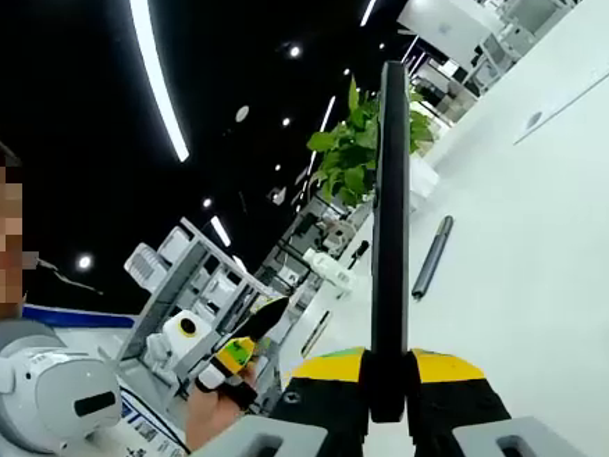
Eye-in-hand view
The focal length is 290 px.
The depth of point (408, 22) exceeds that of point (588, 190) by 13.4 feet.
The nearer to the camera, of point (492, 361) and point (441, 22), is point (492, 361).
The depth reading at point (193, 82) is 8.1 feet.
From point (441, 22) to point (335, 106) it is 8.2 feet.
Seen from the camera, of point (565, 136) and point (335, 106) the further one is point (335, 106).
